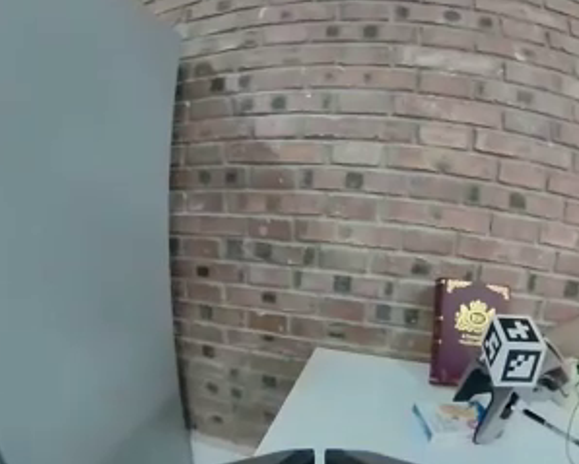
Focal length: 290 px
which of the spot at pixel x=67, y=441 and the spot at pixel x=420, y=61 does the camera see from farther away The spot at pixel x=420, y=61, I'd say.
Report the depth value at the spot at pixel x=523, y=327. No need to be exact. Around 316mm.
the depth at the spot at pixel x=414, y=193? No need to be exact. The camera is 602mm from the spot at pixel x=414, y=193.
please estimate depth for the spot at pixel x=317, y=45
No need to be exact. 651mm, roughly.
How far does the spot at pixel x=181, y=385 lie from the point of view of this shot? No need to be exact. About 798mm.
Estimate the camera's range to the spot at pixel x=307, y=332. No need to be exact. The depth is 678mm.
